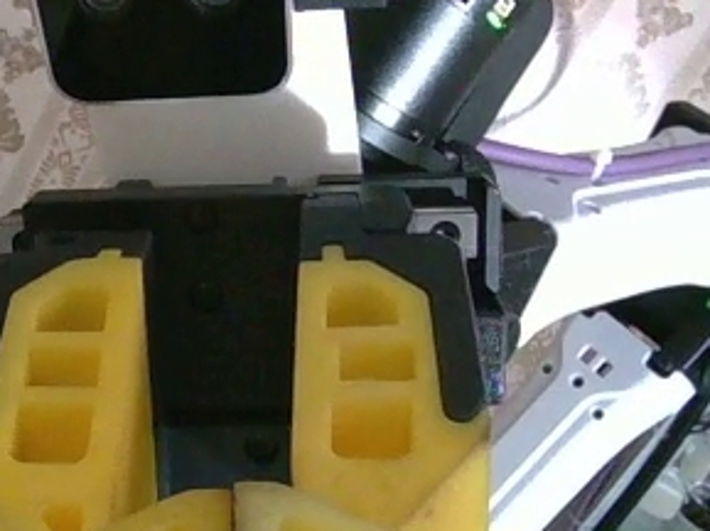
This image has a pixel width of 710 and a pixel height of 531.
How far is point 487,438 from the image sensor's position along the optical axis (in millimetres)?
127

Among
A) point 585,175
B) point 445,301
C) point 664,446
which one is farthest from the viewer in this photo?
point 664,446

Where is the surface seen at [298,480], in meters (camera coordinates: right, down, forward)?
(-0.007, 0.026, 0.120)

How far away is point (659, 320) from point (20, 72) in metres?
0.52

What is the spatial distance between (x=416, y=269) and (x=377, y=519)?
0.05 meters

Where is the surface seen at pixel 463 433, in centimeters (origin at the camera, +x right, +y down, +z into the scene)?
(1.3, 2.1, 12.7)

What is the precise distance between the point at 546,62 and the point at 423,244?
0.64m

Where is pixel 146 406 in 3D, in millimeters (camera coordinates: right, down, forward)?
(-34, 23, 156)

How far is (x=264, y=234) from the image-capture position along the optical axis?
6.77 inches

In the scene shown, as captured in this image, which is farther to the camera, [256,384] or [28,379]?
[256,384]

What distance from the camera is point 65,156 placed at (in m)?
0.77

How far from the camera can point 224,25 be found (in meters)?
0.16

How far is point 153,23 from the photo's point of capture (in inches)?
6.19

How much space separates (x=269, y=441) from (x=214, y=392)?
14 millimetres

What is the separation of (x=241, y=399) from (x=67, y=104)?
24.73 inches

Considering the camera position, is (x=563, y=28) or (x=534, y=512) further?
(x=563, y=28)

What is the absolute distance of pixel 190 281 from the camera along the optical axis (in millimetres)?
174

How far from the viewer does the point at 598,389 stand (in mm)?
492

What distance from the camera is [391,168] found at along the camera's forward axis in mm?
246

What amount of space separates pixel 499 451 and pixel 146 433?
14.74 inches

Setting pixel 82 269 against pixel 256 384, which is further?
pixel 256 384

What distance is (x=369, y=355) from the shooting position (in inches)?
5.50

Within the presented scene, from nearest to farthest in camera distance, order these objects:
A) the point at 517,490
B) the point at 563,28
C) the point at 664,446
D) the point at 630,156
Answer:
the point at 630,156, the point at 517,490, the point at 563,28, the point at 664,446
